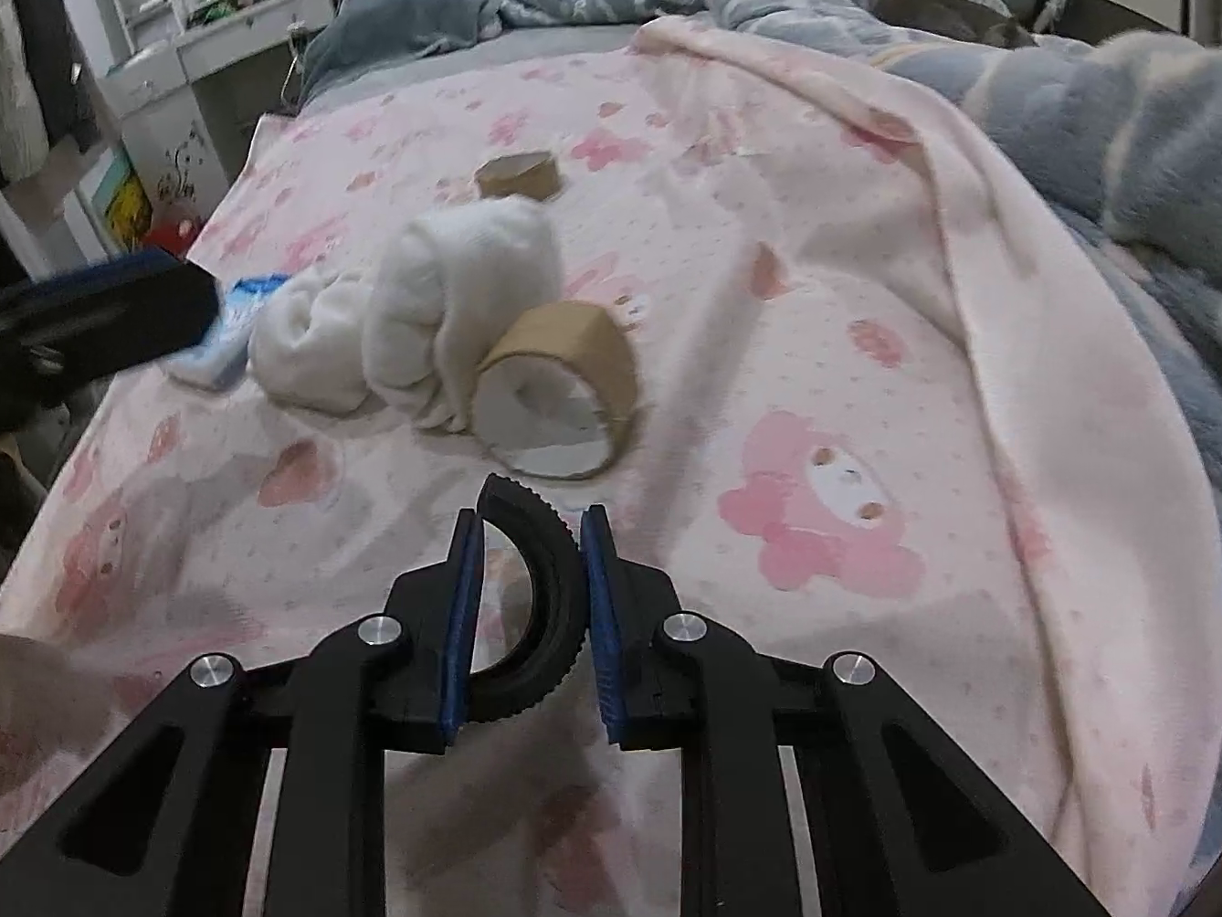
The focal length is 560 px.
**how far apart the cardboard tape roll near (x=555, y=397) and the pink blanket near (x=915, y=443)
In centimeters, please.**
11.1

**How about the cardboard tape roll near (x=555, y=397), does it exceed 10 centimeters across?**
no

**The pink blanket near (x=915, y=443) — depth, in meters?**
0.140

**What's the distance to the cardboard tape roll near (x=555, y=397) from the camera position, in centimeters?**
13.8

